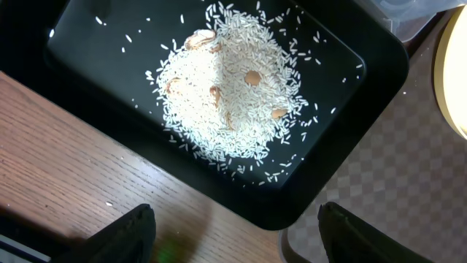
Input: Say how the jaws should travel, in their own frame, to arrive at the black tray at 99,70.
[A] 0.118 m to the left; 0.030 m up; 0.137 m forward
[B] 0.118 m to the right; 0.030 m down; 0.137 m forward
[C] 0.118 m to the right; 0.030 m up; 0.137 m forward
[D] 0.118 m to the left; 0.030 m down; 0.137 m forward
Output: [A] 0.118 m to the left; 0.030 m up; 0.137 m forward
